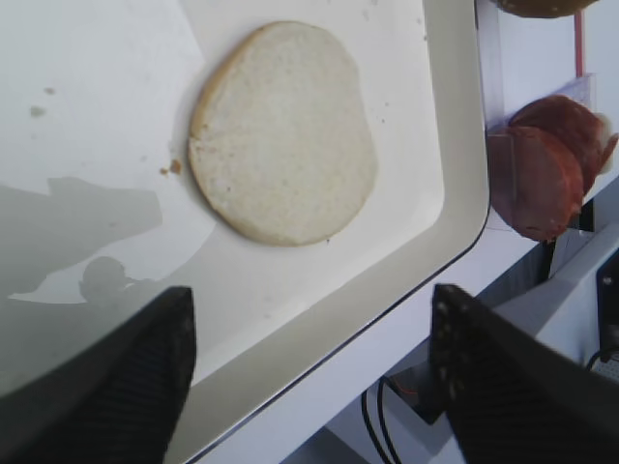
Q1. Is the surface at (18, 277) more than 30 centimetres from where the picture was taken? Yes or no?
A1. No

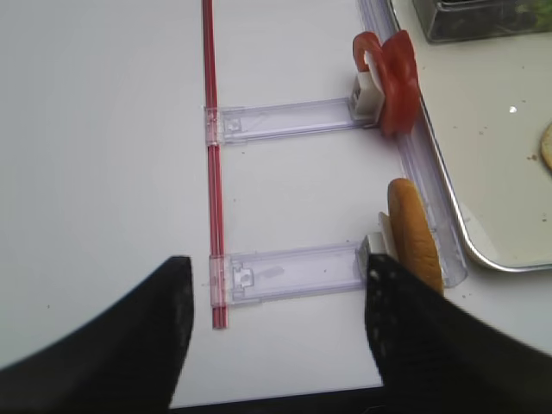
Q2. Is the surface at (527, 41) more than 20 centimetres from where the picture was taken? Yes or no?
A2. Yes

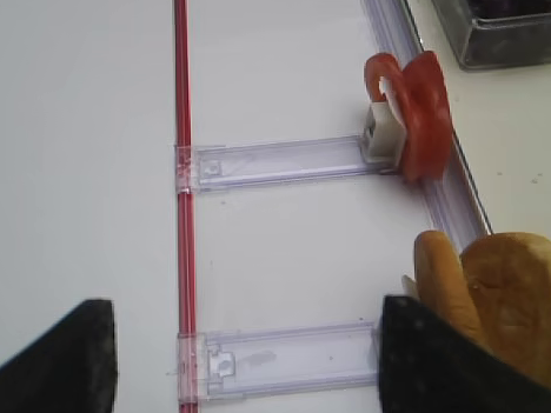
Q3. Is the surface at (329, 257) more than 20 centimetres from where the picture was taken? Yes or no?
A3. Yes

